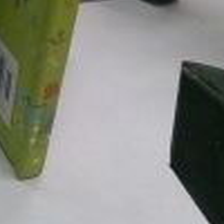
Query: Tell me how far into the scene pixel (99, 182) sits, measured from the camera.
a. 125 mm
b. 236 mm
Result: b.
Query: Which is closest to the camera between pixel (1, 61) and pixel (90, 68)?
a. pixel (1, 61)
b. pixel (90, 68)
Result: a.
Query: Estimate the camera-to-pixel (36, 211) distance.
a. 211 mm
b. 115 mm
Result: a.
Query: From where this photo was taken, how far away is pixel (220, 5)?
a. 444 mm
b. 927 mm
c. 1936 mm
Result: a.
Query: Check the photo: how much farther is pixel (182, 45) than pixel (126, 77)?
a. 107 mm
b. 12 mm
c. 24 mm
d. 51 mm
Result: d.
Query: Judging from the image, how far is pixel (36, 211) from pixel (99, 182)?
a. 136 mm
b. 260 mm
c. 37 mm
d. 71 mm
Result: c.
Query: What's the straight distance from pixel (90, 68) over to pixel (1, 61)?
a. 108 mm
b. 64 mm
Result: a.
